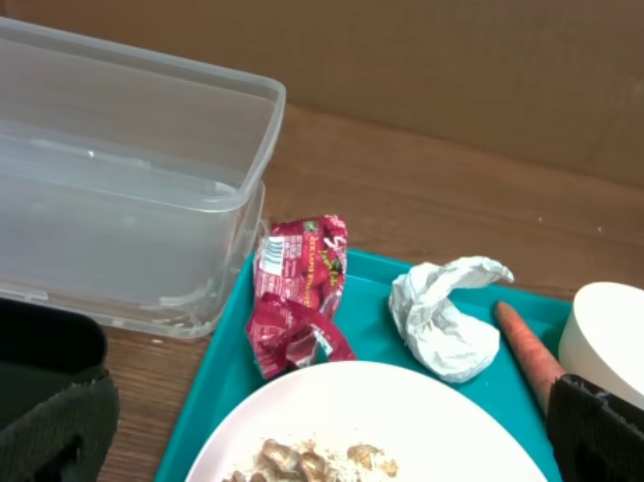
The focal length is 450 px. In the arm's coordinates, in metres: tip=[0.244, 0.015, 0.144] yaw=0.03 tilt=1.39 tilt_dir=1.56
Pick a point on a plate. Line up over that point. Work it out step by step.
Plate: at (340, 404)
Where the gripper would land: below the picture
Offset right in the picture ≈ 0.036 m
Offset up in the picture ≈ 0.086 m
Picture right, in the arm's axes = (cos(yaw), sin(yaw)) = (cos(0.03), sin(0.03)) = (1.000, 0.030)
Picture up, in the arm's axes = (-sin(yaw), cos(yaw)) = (-0.030, 1.000)
Move = offset right × picture right + offset up × picture up = 0.036 × (1.000, 0.030) + 0.086 × (-0.030, 1.000) = (0.033, 0.087) m
Target = tip + move = (0.244, 0.015) + (0.033, 0.087) = (0.277, 0.102) m
Distance to move = √(0.033² + 0.087²) = 0.093 m
Lined up before the move (within 0.02 m)? 0.093 ≥ 0.02, so no
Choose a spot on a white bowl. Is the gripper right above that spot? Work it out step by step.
White bowl: at (637, 347)
Where the gripper would land: below the picture
Offset right in the picture ≈ 0.248 m
Offset up in the picture ≈ 0.150 m
Picture right, in the arm's axes = (cos(yaw), sin(yaw)) = (cos(0.03), sin(0.03)) = (1.000, 0.030)
Picture up, in the arm's axes = (-sin(yaw), cos(yaw)) = (-0.030, 1.000)
Move = offset right × picture right + offset up × picture up = 0.248 × (1.000, 0.030) + 0.150 × (-0.030, 1.000) = (0.243, 0.157) m
Target = tip + move = (0.244, 0.015) + (0.243, 0.157) = (0.487, 0.172) m
Distance to move = √(0.243² + 0.157²) = 0.289 m
Lined up (within 0.02 m)? 0.289 ≥ 0.02, so no
